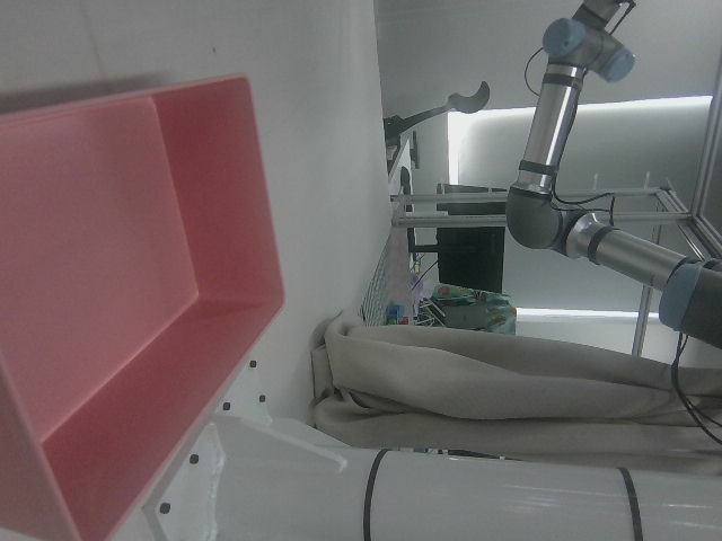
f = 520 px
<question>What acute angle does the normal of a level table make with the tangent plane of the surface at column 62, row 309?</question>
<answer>89 deg</answer>
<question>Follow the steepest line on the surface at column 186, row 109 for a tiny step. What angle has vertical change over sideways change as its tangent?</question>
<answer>90 deg</answer>
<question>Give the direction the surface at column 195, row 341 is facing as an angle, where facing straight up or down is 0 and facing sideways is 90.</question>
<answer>88 deg</answer>
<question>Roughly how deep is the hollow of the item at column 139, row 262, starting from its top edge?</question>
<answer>9.8 centimetres</answer>
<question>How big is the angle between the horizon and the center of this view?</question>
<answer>14 deg</answer>
